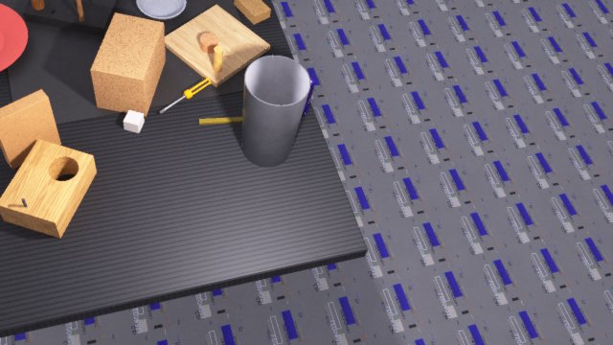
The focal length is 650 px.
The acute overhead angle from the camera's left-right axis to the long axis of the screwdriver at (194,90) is 48 deg.
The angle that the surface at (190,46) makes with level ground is 0 deg.
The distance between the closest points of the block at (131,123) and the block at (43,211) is 9cm.
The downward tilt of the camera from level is 56 deg.
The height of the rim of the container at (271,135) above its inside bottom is 16cm.
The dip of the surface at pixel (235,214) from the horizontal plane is 0 deg.
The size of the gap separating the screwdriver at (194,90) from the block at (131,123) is 3cm.
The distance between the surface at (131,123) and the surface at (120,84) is 6cm.
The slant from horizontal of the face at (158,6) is 0 deg.
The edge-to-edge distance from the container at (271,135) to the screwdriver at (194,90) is 11cm.
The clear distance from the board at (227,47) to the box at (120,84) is 2cm.
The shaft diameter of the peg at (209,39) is 3cm.
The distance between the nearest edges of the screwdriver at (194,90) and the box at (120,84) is 2cm.
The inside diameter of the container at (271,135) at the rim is 9cm.
